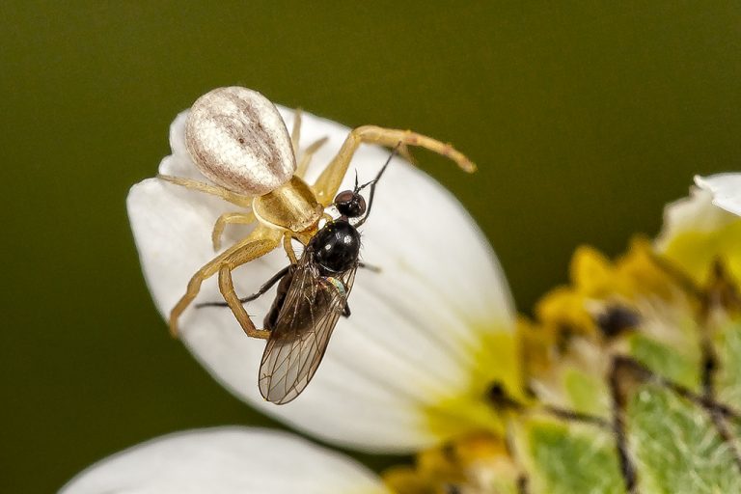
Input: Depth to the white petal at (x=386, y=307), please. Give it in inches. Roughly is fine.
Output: It's 2 inches away.
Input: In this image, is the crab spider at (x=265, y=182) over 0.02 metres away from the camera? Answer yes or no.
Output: yes
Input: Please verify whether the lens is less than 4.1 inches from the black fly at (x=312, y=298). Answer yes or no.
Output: yes
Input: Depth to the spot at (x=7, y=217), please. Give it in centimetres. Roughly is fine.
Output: 6 centimetres or so.
